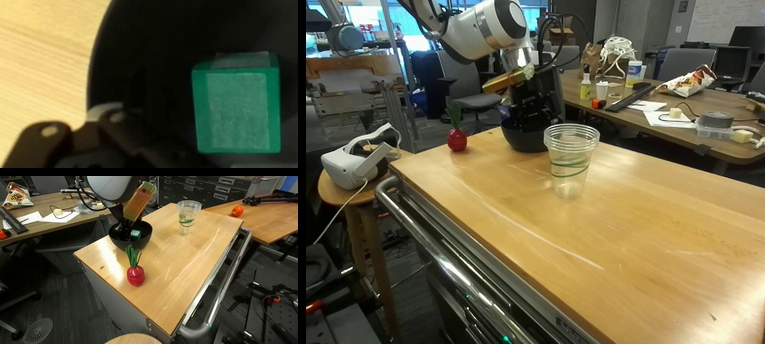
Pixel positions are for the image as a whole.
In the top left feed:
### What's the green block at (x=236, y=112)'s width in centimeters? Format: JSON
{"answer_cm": 3.7}

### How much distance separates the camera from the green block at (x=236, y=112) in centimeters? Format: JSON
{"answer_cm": 16.1}

